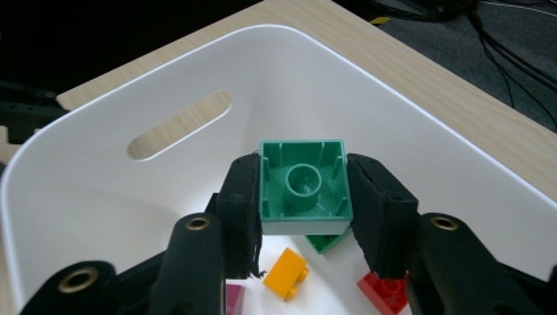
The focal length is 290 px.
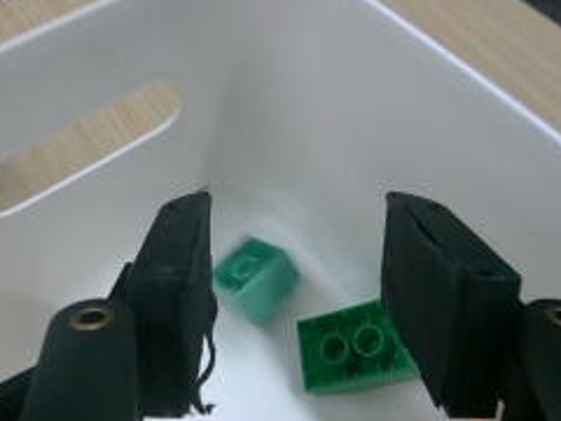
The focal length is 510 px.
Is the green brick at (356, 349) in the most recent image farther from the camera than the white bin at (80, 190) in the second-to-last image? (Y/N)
Y
